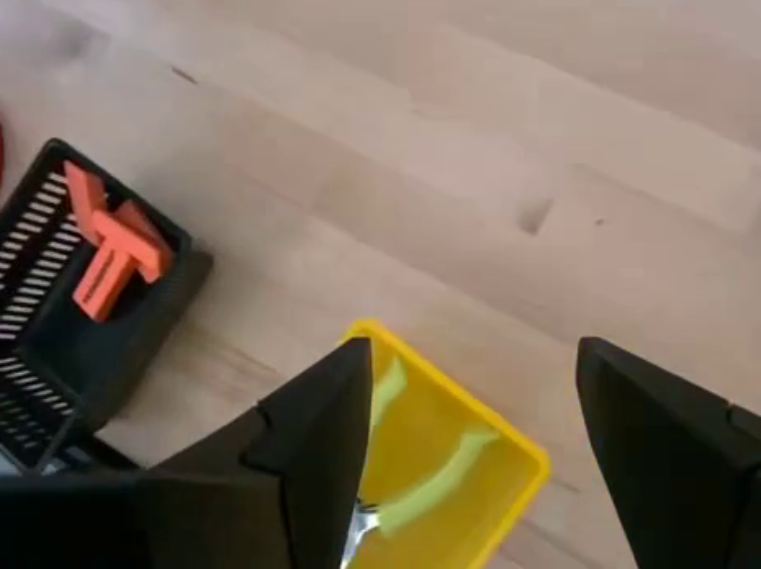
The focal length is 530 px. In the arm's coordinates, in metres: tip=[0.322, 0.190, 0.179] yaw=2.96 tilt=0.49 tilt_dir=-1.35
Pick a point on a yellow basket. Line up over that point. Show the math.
Yellow basket: at (454, 537)
Going straight down, the gripper lands at: (521, 335)
Error right in the picture ≈ -0.037 m
Error up in the picture ≈ -0.107 m
Picture right, in the arm's axes = (cos(yaw), sin(yaw)) = (cos(2.96), sin(2.96)) = (-0.984, 0.181)
Picture up, in the arm's axes = (-sin(yaw), cos(yaw)) = (-0.181, -0.984)
Move = error right × picture right + error up × picture up = -0.037 × (-0.984, 0.181) + (-0.107) × (-0.181, -0.984) = (0.056, 0.099) m
Goal = tip + move = (0.322, 0.190) + (0.056, 0.099) = (0.378, 0.289) m
Distance to move = √(0.056² + 0.099²) = 0.114 m
Lined up before the move (within 0.02 m)? 0.114 ≥ 0.02, so no
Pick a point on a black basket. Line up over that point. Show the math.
Black basket: at (35, 370)
Going straight down, the gripper lands at: (521, 335)
Error right in the picture ≈ -0.309 m
Error up in the picture ≈ -0.025 m
Picture right, in the arm's axes = (cos(yaw), sin(yaw)) = (cos(2.96), sin(2.96)) = (-0.984, 0.181)
Picture up, in the arm's axes = (-sin(yaw), cos(yaw)) = (-0.181, -0.984)
Move = error right × picture right + error up × picture up = -0.309 × (-0.984, 0.181) + (-0.025) × (-0.181, -0.984) = (0.309, -0.031) m
Goal = tip + move = (0.322, 0.190) + (0.309, -0.031) = (0.631, 0.159) m
Distance to move = √(0.309² + (-0.031)²) = 0.311 m
Lined up before the move (within 0.02 m)? 0.311 ≥ 0.02, so no
